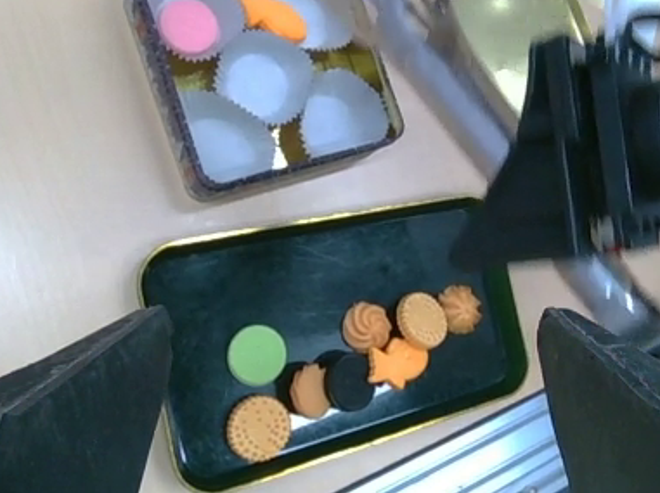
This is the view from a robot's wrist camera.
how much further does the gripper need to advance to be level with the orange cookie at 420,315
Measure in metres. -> 0.228 meters
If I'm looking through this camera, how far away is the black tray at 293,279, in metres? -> 0.536 meters
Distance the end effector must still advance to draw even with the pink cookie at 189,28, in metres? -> 0.359 meters
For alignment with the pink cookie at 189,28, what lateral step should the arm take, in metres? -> 0.134 meters left
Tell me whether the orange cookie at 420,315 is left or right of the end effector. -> right
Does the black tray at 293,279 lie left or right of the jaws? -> left
